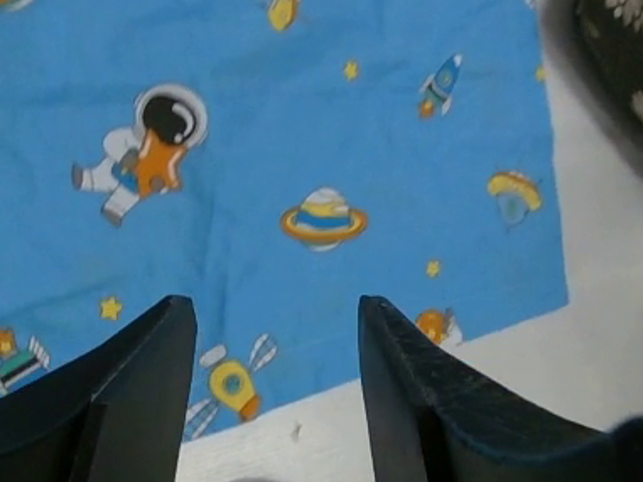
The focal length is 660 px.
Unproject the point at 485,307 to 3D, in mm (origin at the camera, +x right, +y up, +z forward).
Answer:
(114, -47, 466)

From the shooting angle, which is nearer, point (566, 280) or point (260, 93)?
point (260, 93)

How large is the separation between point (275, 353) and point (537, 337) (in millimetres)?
225

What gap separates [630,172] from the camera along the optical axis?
56.3 centimetres

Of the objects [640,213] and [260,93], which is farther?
[640,213]

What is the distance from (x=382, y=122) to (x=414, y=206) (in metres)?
0.06

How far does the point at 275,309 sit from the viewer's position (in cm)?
37.3

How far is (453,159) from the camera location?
0.45 meters

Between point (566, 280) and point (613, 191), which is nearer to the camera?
point (566, 280)

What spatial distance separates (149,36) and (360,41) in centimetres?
13.4

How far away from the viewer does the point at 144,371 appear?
103 mm

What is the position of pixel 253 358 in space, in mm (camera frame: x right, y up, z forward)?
(-38, -65, 366)

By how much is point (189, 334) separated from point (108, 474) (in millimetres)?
63

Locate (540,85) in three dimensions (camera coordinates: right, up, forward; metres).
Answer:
(0.164, 0.117, 0.498)

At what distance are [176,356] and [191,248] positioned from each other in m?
0.22

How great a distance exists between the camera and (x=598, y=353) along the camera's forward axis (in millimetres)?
540

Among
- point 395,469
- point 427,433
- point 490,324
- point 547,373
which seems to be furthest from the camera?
point 547,373

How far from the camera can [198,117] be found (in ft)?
1.13

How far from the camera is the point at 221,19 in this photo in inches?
13.89

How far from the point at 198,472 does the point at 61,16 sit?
24.1 centimetres

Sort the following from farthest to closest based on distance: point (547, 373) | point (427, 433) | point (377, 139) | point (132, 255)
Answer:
point (547, 373), point (377, 139), point (132, 255), point (427, 433)

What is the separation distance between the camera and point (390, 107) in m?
0.42

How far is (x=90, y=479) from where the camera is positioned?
0.08 meters
